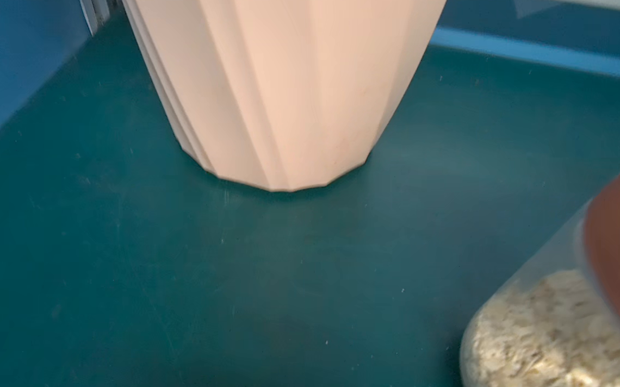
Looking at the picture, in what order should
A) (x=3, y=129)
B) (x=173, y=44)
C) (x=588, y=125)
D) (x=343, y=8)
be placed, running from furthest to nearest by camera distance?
(x=588, y=125) > (x=3, y=129) > (x=173, y=44) > (x=343, y=8)

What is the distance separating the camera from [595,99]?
0.349 metres

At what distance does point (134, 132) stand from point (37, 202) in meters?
0.075

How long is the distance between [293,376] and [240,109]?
0.382 feet

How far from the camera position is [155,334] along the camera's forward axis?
0.538 ft

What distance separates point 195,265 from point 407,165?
0.158 metres

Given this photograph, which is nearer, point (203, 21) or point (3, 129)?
point (203, 21)

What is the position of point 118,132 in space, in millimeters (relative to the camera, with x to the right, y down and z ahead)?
(-133, -38, 250)

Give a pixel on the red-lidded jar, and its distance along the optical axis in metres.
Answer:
(584, 376), 0.109 metres

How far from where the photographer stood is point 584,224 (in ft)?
0.389

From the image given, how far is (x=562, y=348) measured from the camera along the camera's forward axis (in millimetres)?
117

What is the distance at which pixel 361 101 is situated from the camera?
17.4 centimetres

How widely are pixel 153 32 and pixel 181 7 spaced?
27 mm

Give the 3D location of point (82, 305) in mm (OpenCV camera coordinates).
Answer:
(-114, 52, 168)

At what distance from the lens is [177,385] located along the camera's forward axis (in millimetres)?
150

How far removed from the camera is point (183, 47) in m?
0.157

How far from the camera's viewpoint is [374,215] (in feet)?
0.756

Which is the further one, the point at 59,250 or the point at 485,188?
the point at 485,188
